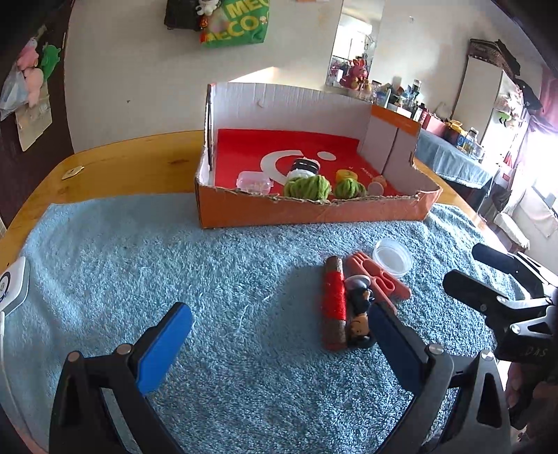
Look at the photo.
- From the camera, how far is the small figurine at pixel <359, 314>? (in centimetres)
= 13.0
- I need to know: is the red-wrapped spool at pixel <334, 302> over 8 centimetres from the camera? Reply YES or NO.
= YES.
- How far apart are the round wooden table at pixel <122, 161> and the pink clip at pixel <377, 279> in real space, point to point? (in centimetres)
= 40.5
